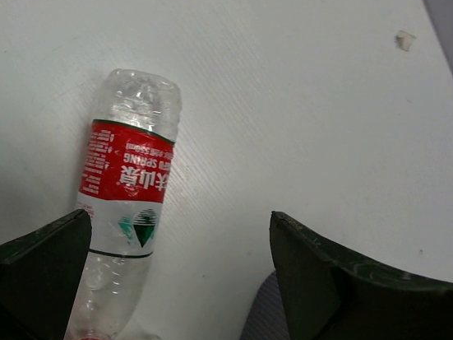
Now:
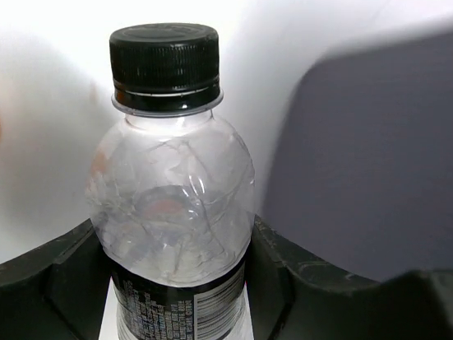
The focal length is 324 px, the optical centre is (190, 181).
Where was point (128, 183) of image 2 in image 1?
out of view
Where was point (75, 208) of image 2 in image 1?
out of view
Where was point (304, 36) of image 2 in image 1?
[260, 262]
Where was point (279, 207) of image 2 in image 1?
out of view
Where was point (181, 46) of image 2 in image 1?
out of view
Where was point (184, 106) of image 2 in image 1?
out of view
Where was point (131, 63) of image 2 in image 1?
moved
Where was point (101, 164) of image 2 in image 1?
out of view
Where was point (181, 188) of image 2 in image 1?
out of view
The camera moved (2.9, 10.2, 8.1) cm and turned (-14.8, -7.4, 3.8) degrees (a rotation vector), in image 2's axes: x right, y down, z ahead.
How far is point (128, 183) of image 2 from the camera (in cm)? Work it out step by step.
Match in image 1: out of view, so can't triangulate
Depth by eye ≈ 9.0 cm
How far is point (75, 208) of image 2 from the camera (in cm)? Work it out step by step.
Match in image 1: out of view, so can't triangulate
Depth by eye ≈ 24.5 cm
